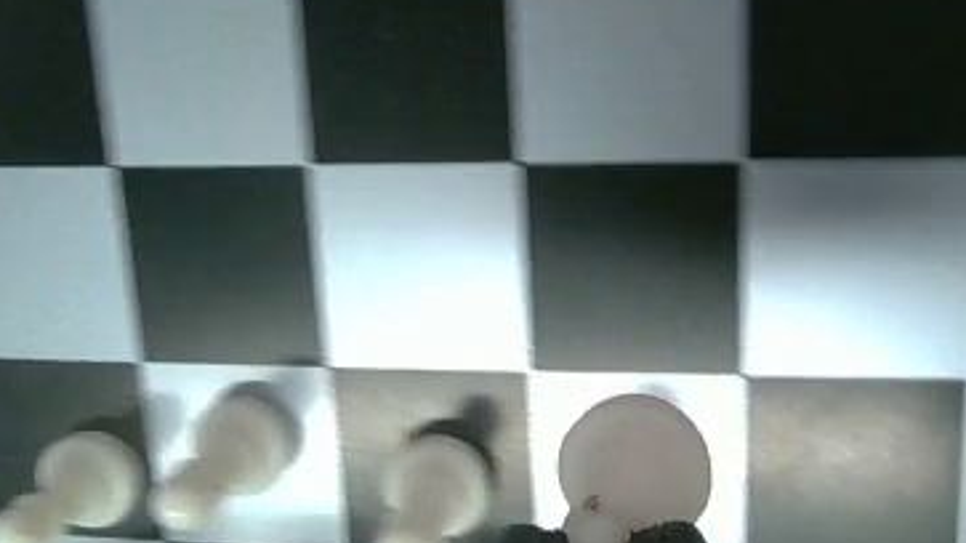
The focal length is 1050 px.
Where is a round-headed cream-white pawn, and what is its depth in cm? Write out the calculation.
Position in the image: (632, 453)
Edges: (568, 508), (709, 494)
Apparent size = √((709 - 568)² + (508 - 494)²) = 142 px
Physical size ≈ 1.4 cm
Depth = focal length · physical size / apparent size = 1050 · 1.4 / 142 = 10.4 cm
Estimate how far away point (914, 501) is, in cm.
15.2
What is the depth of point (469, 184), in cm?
15.0
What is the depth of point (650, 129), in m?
0.14
